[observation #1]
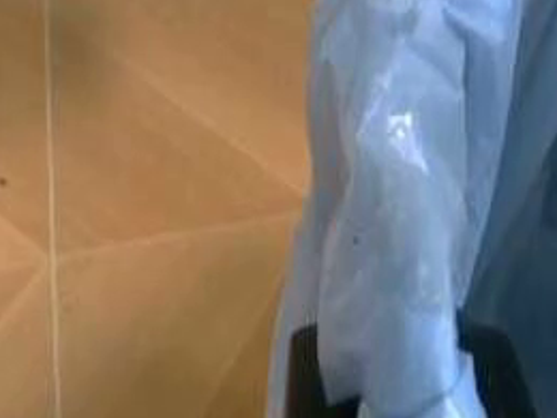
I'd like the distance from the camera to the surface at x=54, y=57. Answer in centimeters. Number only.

59.3

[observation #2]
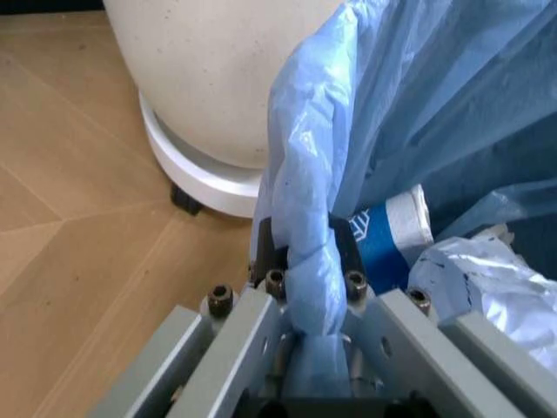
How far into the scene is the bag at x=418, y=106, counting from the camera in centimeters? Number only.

17.4

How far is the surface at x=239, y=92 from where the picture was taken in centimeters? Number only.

27.8

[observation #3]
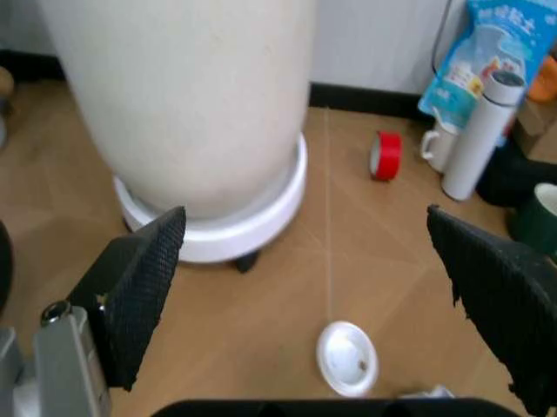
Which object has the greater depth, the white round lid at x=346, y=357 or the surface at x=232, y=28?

white round lid at x=346, y=357

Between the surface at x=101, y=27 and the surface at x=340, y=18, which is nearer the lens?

surface at x=101, y=27

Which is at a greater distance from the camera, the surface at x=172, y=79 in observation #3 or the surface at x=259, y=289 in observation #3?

surface at x=259, y=289 in observation #3

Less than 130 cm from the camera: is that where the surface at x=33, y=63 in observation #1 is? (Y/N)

Y

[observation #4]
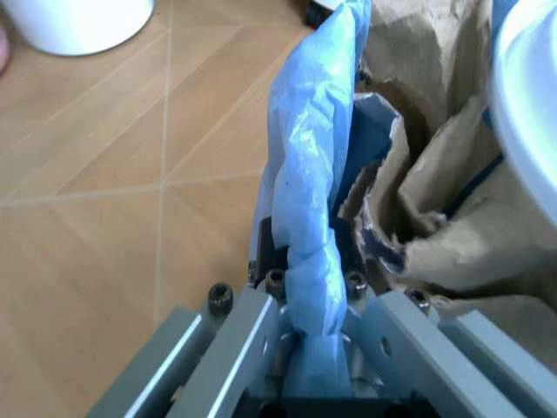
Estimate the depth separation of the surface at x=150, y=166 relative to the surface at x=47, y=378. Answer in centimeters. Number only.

16.2

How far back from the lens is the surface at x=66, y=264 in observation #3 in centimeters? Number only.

54.9

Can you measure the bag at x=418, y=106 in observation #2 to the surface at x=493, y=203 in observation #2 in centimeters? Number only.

8.4

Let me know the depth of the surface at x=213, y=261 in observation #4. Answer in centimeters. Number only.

43.4

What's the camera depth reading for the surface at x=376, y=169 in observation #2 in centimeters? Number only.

20.3

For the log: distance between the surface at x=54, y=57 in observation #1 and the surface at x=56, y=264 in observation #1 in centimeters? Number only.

15.2

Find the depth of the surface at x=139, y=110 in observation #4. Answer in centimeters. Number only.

57.2

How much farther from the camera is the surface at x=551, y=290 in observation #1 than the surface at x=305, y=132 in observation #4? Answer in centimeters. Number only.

11.4

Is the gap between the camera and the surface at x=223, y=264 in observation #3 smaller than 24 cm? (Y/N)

N

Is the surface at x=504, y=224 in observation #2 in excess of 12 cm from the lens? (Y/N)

Y

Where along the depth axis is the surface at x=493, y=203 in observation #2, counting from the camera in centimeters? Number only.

19.8

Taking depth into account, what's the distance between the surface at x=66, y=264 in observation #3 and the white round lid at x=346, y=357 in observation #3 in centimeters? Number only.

54.9

